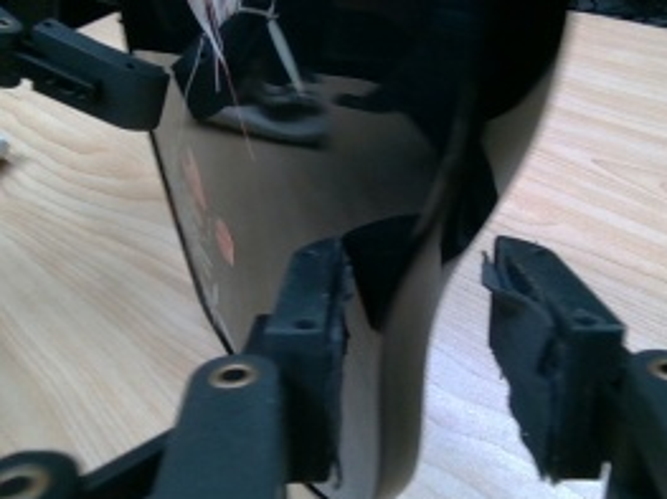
* **lens-to-point at (19, 236) distance:** 334 mm
* **lens-to-point at (663, 110) distance:** 331 mm
* **lens-to-point at (637, 414) distance:** 64 mm
* **lens-to-point at (559, 449) distance:** 76 mm
* **lens-to-point at (115, 130) distance:** 406 mm
* **lens-to-point at (594, 3) distance:** 1786 mm
* **Euclidean the point at (19, 236)–the point at (655, 386):** 351 mm
